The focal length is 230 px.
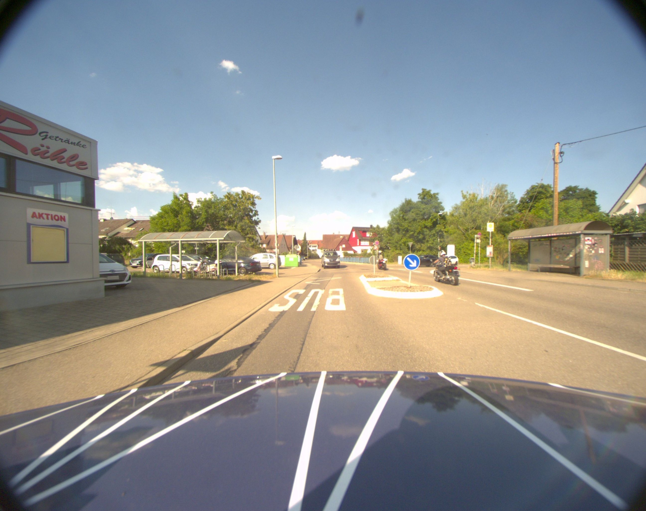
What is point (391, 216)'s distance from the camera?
1551 inches

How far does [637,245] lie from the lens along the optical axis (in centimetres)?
1370

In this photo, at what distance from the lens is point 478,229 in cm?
4564

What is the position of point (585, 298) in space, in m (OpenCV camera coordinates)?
(8.78, 1.36, 7.63)

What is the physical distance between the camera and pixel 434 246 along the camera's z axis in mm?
36903

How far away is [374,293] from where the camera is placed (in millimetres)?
8717

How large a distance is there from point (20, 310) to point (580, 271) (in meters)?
20.3

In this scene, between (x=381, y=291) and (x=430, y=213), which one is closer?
(x=381, y=291)

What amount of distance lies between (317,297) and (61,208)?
25.7 ft

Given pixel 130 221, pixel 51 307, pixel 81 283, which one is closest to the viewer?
pixel 51 307

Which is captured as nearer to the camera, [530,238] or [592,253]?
[592,253]

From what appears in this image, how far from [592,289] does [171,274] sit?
22273 mm

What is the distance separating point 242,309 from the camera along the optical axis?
277 inches

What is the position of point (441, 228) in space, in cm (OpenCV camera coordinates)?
(1845, -469, 3587)

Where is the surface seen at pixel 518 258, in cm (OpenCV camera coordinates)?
(1939, 9, 2270)

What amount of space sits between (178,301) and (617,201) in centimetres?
3977

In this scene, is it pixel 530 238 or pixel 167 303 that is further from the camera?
pixel 530 238

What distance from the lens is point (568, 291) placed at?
8.96m

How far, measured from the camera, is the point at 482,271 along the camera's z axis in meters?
17.0

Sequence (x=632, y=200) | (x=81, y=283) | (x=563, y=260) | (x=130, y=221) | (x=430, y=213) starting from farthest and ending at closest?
(x=130, y=221) → (x=430, y=213) → (x=632, y=200) → (x=563, y=260) → (x=81, y=283)

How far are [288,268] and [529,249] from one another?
66.7ft

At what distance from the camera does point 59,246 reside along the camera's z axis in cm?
601

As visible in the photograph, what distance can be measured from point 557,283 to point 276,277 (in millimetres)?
14750
